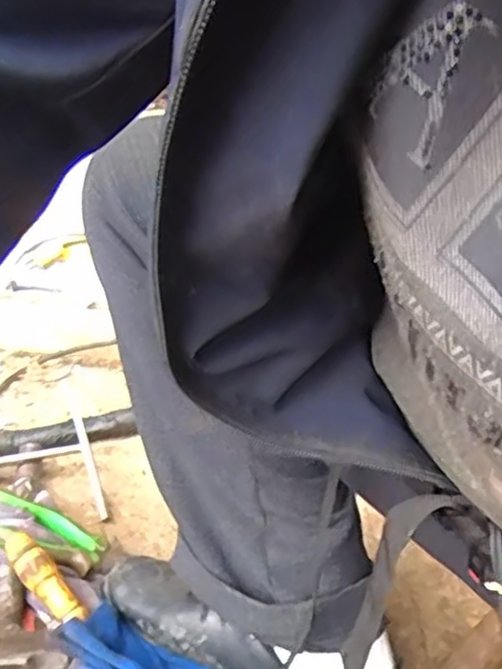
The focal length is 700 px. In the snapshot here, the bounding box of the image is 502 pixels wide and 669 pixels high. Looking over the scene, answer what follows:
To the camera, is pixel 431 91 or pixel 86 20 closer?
pixel 431 91

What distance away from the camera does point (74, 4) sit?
238 mm

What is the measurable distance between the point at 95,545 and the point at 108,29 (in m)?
0.52

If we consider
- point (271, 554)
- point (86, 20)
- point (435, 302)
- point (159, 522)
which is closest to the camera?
point (435, 302)

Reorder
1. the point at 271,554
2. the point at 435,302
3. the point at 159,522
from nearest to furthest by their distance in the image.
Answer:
the point at 435,302 < the point at 271,554 < the point at 159,522

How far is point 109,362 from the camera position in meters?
1.00

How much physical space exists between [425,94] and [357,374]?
6.15 inches

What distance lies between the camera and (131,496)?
76.5 cm

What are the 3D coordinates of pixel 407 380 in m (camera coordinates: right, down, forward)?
(0.059, 0.018, 0.274)

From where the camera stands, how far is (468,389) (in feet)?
0.63

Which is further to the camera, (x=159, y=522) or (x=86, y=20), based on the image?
(x=159, y=522)

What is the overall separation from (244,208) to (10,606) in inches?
20.17

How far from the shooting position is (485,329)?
0.18m

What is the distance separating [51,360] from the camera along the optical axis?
96.7cm

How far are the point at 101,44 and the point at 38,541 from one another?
48.5 centimetres

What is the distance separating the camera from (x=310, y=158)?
185 mm

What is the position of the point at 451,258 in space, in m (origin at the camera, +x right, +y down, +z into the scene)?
(0.051, -0.019, 0.184)

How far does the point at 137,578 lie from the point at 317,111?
52.6cm

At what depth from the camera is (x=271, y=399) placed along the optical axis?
30.0cm

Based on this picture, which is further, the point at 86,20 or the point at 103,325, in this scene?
the point at 103,325

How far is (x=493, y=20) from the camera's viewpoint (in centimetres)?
16.7

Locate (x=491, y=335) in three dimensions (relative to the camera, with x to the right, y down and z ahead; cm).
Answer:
(5.8, 0.0, 17.5)

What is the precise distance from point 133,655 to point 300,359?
392 mm
